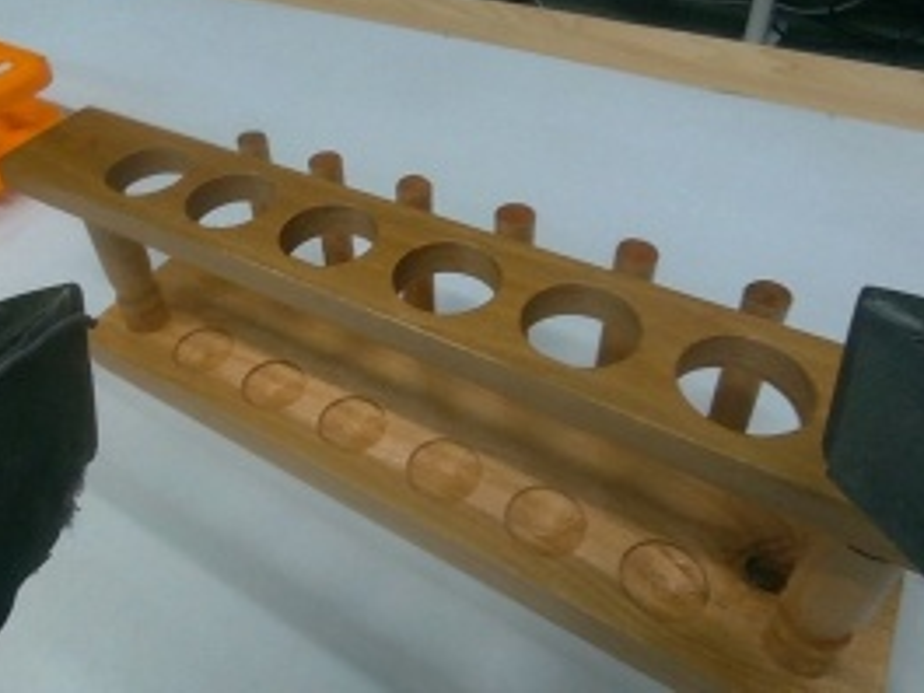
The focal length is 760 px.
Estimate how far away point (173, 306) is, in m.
0.264
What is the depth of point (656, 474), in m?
0.199
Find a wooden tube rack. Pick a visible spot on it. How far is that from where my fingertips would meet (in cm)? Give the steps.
Where the fingertips would meet: pixel (440, 316), depth ≈ 11.2 cm
Wooden tube rack: pixel (526, 453), depth ≈ 20.8 cm
Forward = object depth - fingertip depth = 20.8 - 11.2 = 9.6 cm
Right of the fingertips ≈ 3.1 cm
Down from the fingertips ≈ 4.3 cm
Distance = √(forward² + right² + down²) = √(9.6² + 3.1² + 4.3²) = 11.0 cm
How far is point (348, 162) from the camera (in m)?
0.349
